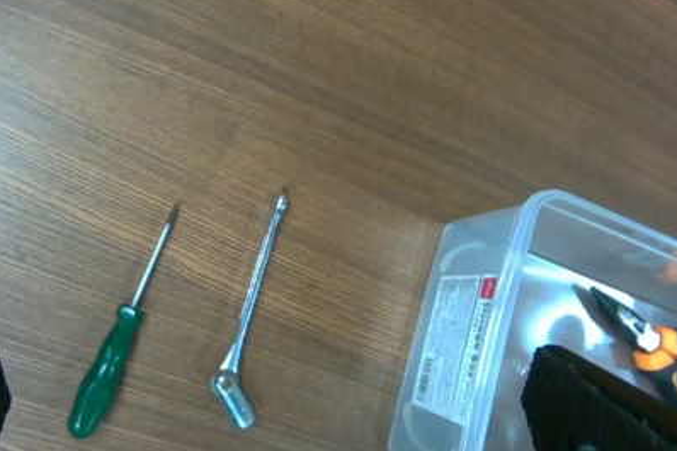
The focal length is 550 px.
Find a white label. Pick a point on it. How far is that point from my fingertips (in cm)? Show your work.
Where the fingertips would meet: pixel (264, 372), depth ≈ 9.5 cm
White label: pixel (456, 327), depth ≈ 31.5 cm
Ahead = object depth - fingertip depth = 31.5 - 9.5 = 22.0 cm
Right of the fingertips ≈ 10.8 cm
Down from the fingertips ≈ 5.2 cm
Total distance = sqrt(ahead^2 + right^2 + down^2) = sqrt(22.0^2 + 10.8^2 + 5.2^2) = 25.1 cm
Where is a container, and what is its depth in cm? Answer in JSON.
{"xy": [466, 439], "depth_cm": 26.4}
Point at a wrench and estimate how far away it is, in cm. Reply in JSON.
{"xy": [225, 385], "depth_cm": 33.0}
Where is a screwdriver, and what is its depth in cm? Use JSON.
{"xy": [96, 393], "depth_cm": 30.5}
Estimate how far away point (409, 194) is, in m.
0.386
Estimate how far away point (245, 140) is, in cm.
36.1
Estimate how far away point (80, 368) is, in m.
0.314
